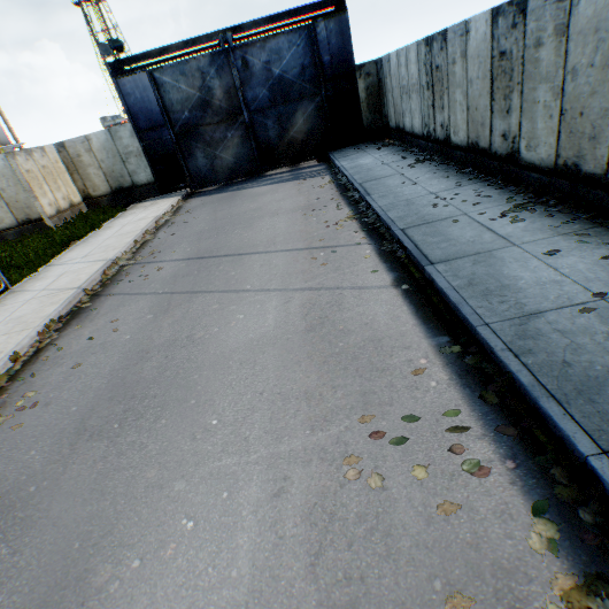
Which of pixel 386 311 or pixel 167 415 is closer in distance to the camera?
pixel 167 415

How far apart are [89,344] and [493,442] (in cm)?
677

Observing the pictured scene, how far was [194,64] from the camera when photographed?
1712 cm

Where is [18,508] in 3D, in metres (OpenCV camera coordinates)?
(-3.04, 2.18, 3.89)

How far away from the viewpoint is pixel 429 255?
632 centimetres

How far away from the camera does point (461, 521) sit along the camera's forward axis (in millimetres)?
2810

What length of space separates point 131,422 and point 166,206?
13828mm

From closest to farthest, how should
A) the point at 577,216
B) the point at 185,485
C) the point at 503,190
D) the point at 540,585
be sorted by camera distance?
the point at 540,585 → the point at 185,485 → the point at 577,216 → the point at 503,190

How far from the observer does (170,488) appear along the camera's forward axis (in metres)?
3.67

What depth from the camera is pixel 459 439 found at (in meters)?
3.41

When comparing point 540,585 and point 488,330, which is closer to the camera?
point 540,585

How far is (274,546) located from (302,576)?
1.10ft

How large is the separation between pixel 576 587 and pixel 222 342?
4.76 meters

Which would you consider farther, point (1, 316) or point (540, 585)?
point (1, 316)

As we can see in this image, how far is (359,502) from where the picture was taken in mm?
3112

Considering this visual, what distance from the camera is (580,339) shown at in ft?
12.7

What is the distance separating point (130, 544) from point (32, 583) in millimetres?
849

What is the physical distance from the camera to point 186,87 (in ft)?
57.4

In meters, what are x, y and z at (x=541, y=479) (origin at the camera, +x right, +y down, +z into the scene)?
(1.89, 1.40, 2.94)

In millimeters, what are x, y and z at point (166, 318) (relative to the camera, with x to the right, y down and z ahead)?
(-2655, 278, 7034)

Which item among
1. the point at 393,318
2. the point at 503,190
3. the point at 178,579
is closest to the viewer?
the point at 178,579

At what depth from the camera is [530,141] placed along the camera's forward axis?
7415mm

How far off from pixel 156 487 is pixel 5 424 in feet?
10.5
